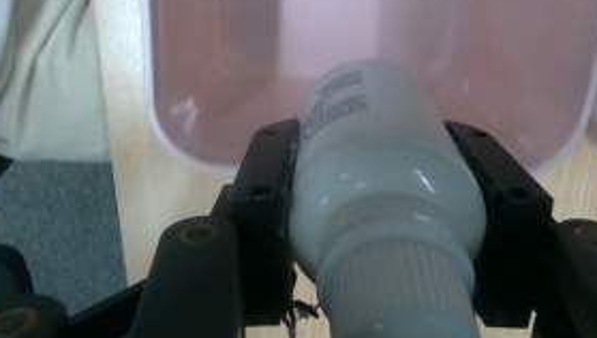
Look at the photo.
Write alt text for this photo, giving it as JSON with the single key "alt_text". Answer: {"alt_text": "Close-up of a pale bottle held between black gripper jaws, with a pink container on a light wooden surface behind it."}
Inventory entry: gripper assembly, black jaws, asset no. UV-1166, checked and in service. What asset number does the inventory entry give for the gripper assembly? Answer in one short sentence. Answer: The asset number is UV-1166.
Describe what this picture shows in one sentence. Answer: A black gripper holds a pale bottle with a ridged cap over a wooden surface, next to a pink plastic container.
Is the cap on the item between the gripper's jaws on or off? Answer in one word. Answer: On
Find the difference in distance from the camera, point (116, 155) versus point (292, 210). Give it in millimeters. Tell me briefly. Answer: Approximately 222 millimetres.
